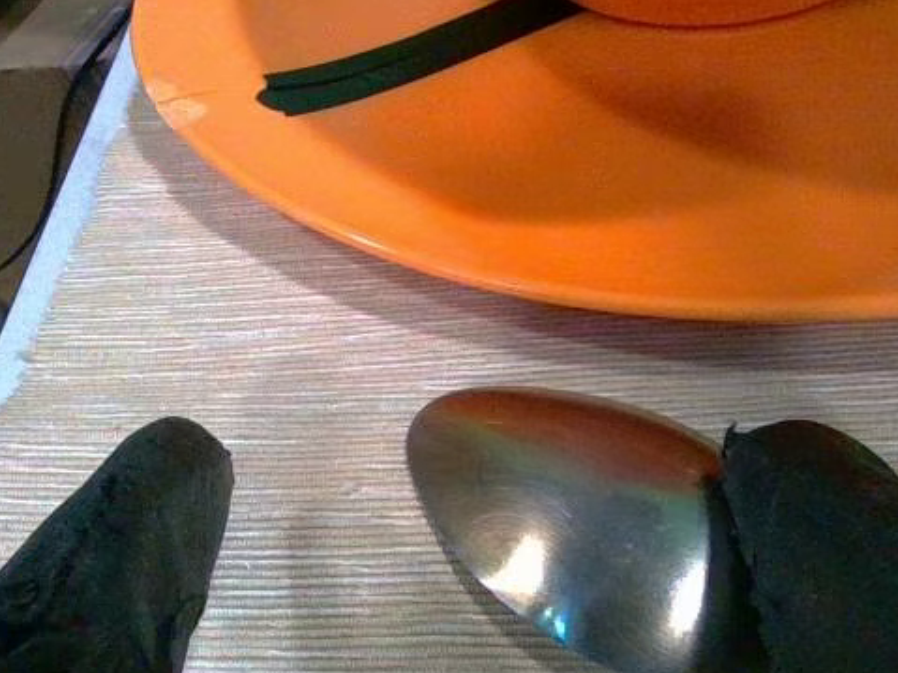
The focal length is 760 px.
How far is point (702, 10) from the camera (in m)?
0.159
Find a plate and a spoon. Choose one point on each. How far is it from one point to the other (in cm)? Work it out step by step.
Plate: pixel (822, 164), depth: about 13.5 cm
Spoon: pixel (580, 505), depth: about 10.5 cm
Gap across the image: about 7.6 cm
Depth gap = 13.5 - 10.5 = 3.0 cm
Straight-line distance = sqrt(gap across the image^2 + depth gap^2) = sqrt(7.6^2 + 3.0^2) = 8.2 cm
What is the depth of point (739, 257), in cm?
12.3
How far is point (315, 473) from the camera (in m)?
0.127
